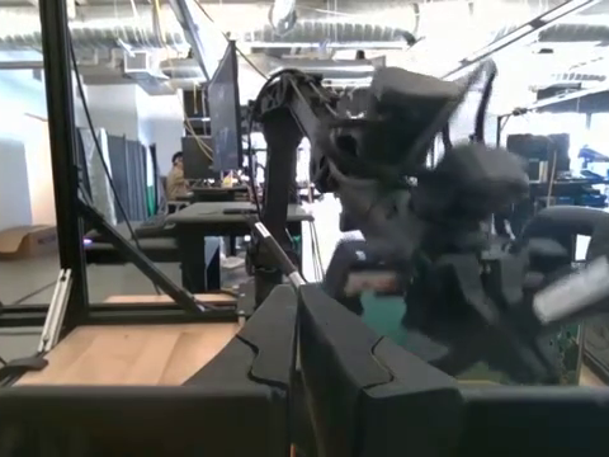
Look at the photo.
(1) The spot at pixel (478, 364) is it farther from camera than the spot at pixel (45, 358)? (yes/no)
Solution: no
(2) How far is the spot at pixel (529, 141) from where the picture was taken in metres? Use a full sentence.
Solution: From where the picture was taken, the spot at pixel (529, 141) is about 3.97 m away.
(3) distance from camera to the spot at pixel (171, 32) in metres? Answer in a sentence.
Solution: The distance from the camera to the spot at pixel (171, 32) comes out to 4.03 m.
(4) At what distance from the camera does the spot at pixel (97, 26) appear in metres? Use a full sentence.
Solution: The distance from the camera to the spot at pixel (97, 26) is 3.76 m.
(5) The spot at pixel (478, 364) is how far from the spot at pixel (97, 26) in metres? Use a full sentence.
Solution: The 3D distance between the spot at pixel (97, 26) and the spot at pixel (478, 364) comes to 4.57 m.
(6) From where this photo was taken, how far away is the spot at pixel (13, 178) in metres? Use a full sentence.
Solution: The spot at pixel (13, 178) has a depth from the camera of 4.51 m.
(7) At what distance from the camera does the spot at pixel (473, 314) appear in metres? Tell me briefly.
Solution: The depth of the spot at pixel (473, 314) is 0.26 m.
